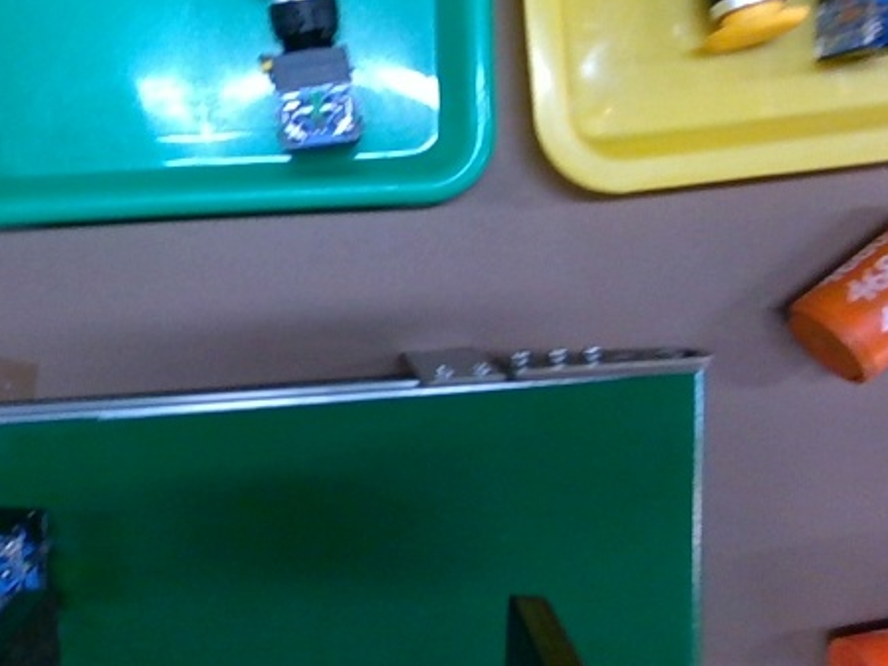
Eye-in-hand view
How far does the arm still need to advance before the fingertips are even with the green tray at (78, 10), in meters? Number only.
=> 0.199
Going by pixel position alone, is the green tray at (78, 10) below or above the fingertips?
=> above
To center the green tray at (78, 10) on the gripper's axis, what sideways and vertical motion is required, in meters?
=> 0.104 to the left, 0.183 up
